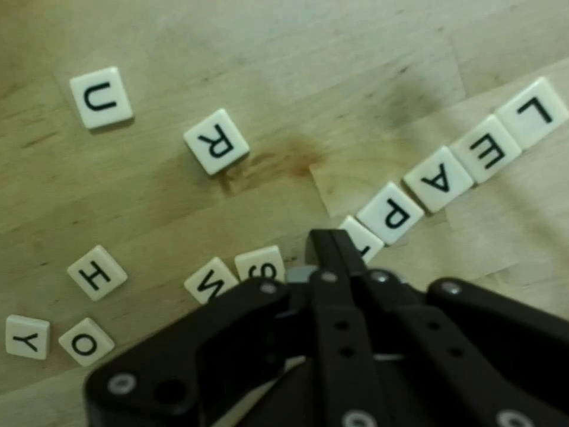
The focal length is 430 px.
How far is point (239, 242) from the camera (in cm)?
17.8
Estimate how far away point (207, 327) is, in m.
0.103
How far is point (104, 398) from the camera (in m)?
0.081
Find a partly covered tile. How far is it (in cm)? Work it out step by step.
Location: (261, 262)
Edges: (237, 273), (283, 261)
Span in the image = sqrt((283 - 237)^2 + (273 - 261)^2) = 48 px
True span: about 1.9 cm
Distance = focal length * true span / span in the image = 430 * 1.9 / 48 = 17.0 cm
